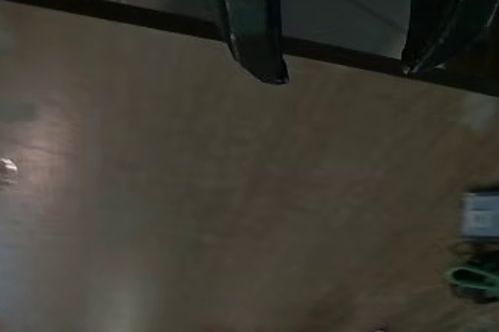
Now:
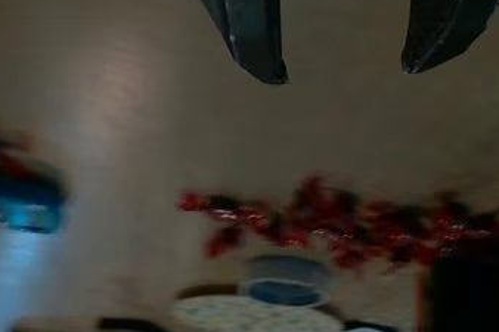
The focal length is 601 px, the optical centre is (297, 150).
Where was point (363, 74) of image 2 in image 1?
[222, 293]
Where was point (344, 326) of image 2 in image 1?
out of view
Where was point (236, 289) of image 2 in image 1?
out of view
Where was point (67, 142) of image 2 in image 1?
[21, 331]
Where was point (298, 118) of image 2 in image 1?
[186, 312]
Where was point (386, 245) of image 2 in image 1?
out of view
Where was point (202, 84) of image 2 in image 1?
[118, 302]
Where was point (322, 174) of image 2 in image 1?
out of view
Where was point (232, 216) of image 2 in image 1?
out of view
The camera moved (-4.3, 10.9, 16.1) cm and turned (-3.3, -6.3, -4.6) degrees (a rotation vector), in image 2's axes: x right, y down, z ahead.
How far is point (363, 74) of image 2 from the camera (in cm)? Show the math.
In image 1: (222, 293)
Lens distortion: small
Without the rotation = (222, 293) rotated by (3.3, 6.3, 4.6) degrees = (279, 252)
Parallax in y = 252 − 74 = 178 px
Pixels from centre = 252 − 150 = 102 px
Depth = (focal length × move down − pixels from centre × move ahead) ÷ parallax = (601 × 10.9 − 102 × 16.1) ÷ 178 = (6550.9 − 1642.2) ÷ 178 = 4908.7 ÷ 178 = 27.6 cm
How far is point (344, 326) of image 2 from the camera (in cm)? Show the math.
In image 1: out of view, so can't triangulate
Depth by eye ≈ 69.0 cm
